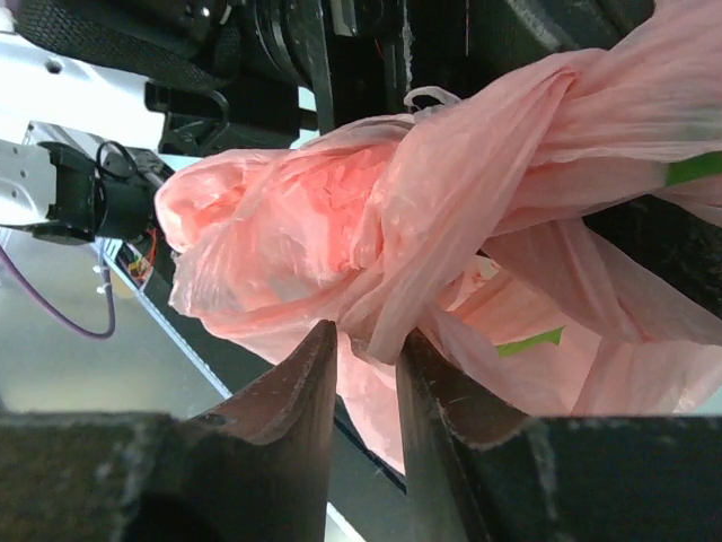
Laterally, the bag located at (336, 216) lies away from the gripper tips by seven millimetres left.
